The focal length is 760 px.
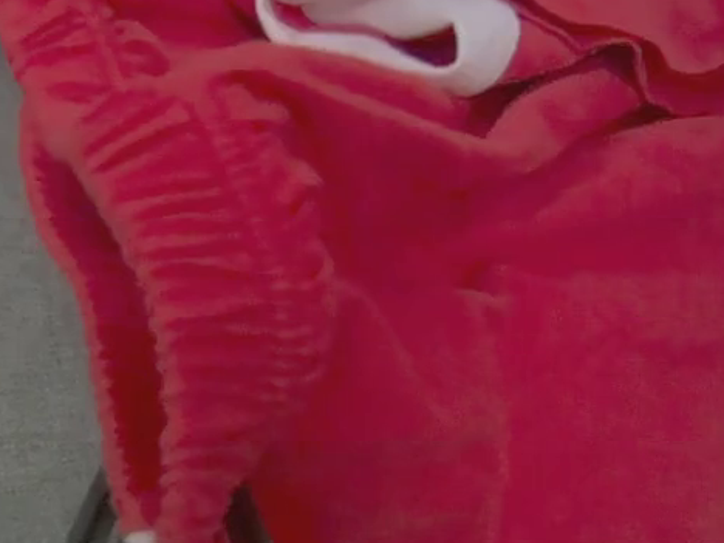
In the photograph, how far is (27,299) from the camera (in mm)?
143

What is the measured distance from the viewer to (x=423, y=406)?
133 mm

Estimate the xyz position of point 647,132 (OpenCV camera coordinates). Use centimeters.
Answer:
(6.3, -3.1, 19.3)

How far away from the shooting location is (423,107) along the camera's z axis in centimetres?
16.0

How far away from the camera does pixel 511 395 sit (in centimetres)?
16.0

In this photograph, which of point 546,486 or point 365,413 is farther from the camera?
point 546,486

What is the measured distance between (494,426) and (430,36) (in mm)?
80

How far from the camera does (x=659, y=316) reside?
0.188m

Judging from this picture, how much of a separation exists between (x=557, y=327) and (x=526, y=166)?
0.035 metres

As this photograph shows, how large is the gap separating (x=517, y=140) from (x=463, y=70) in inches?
0.71

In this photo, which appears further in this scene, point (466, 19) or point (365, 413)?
point (466, 19)

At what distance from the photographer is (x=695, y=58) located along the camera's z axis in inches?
7.94

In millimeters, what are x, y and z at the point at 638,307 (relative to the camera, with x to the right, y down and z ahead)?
(60, 9, 186)

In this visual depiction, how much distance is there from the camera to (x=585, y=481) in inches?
6.38

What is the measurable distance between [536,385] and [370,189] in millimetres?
54

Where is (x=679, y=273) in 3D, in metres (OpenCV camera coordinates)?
(0.071, 0.001, 0.195)

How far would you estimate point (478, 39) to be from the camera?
16.4 centimetres

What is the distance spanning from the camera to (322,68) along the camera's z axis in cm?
14.7

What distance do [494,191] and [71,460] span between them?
0.100 m

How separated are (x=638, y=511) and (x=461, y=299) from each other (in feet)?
0.184

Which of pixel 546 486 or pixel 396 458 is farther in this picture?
pixel 546 486
